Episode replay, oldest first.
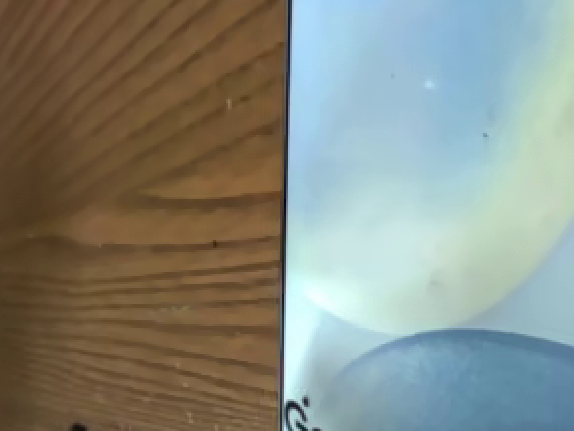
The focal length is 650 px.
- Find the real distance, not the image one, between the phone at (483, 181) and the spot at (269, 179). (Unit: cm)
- 6.1 centimetres
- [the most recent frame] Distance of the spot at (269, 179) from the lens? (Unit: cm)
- 14.2 centimetres
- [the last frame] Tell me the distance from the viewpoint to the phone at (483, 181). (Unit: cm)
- 9.1 centimetres
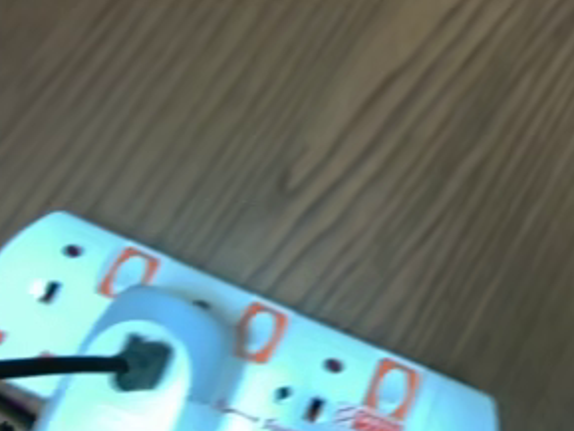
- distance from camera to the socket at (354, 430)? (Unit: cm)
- 22.8 centimetres
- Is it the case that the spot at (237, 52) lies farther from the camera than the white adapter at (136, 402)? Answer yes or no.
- Yes
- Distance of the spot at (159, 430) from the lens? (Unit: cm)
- 20.4 centimetres
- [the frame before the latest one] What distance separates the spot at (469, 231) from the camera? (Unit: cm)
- 9.3 centimetres
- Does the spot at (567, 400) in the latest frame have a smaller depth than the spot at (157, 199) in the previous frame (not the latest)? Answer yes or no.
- No
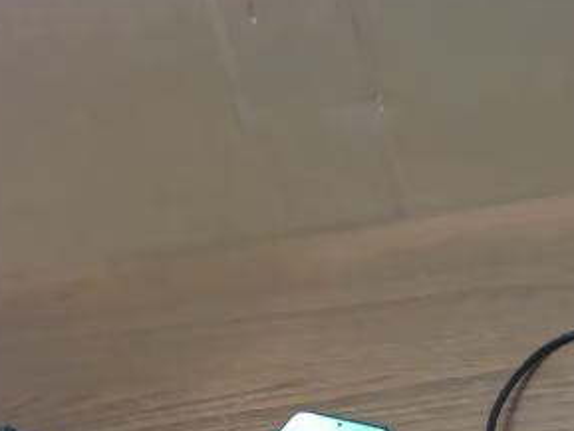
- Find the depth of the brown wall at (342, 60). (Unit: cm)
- 61.2 centimetres
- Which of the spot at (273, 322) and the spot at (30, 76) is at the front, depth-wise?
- The spot at (273, 322)
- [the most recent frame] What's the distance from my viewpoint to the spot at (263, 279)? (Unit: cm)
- 62.4 centimetres
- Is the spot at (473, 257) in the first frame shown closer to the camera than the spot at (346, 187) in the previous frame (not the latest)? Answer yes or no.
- Yes
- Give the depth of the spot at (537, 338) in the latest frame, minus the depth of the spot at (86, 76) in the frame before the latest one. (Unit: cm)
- 9.7 centimetres
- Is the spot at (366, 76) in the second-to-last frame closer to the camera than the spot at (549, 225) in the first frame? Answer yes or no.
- No
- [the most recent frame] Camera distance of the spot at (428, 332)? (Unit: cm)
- 45.0 centimetres
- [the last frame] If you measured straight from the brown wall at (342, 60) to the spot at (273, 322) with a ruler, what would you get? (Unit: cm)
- 25.4 centimetres
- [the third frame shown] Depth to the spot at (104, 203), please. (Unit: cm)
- 78.3 centimetres
